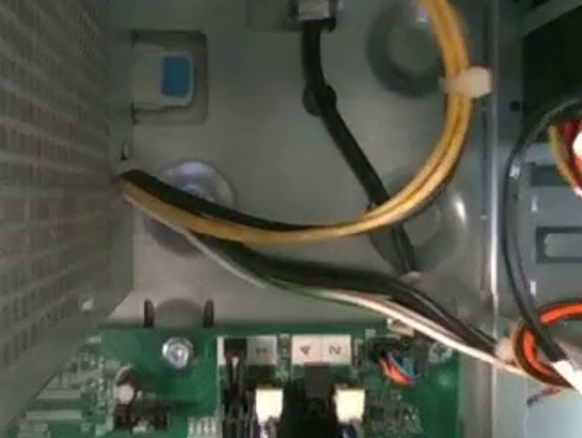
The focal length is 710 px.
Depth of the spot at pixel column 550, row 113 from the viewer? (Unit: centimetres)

around 14.3 centimetres

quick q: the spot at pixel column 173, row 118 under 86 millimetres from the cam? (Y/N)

N

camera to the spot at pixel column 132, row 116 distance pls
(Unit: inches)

around 7.9 inches

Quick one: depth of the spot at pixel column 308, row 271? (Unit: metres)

around 0.195 metres

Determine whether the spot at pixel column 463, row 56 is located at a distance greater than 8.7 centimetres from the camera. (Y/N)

Y

